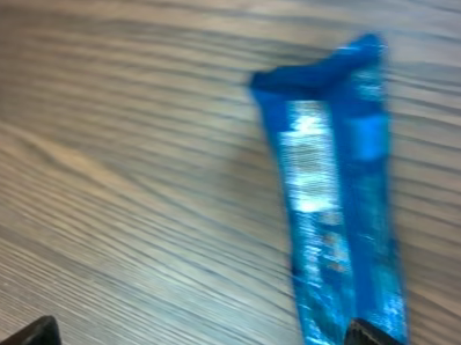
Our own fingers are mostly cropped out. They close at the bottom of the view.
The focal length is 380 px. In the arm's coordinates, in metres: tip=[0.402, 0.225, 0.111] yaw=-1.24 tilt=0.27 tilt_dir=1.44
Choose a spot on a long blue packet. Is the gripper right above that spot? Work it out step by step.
Long blue packet: pixel (320, 98)
Spot straight below the gripper: (252, 198)
Error right in the image ≈ 0.029 m
Error up in the image ≈ 0.053 m
Image right, in the arm's axes = (cos(yaw), sin(yaw)) = (cos(-1.24), sin(-1.24)) = (0.325, -0.946)
Image up, in the arm's axes = (-sin(yaw), cos(yaw)) = (0.946, 0.325)
Move = error right · image right + error up · image up = 0.029 · (0.325, -0.946) + 0.053 · (0.946, 0.325) = (0.060, -0.010) m
Goal = tip + move = (0.402, 0.225) + (0.060, -0.010) = (0.462, 0.215) m
Length of the move = √(0.060² + (-0.010)²) = 0.061 m
Lined up (within 0.02 m)? 0.061 ≥ 0.02, so no
